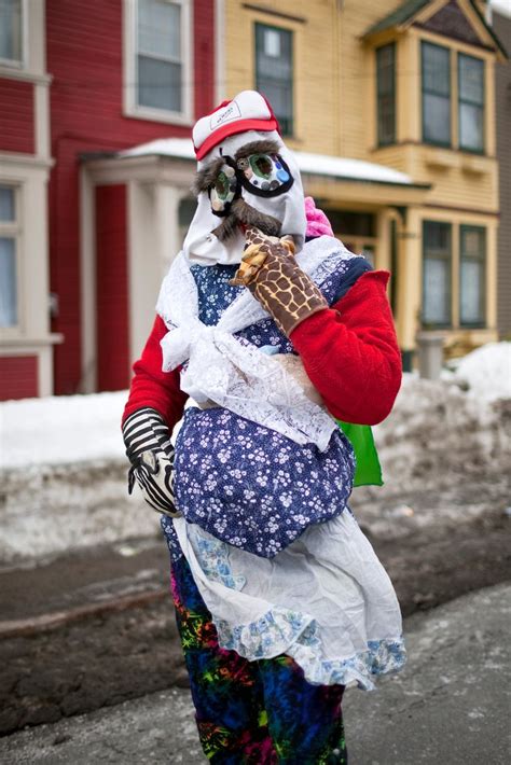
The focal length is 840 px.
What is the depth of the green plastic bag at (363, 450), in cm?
237.9
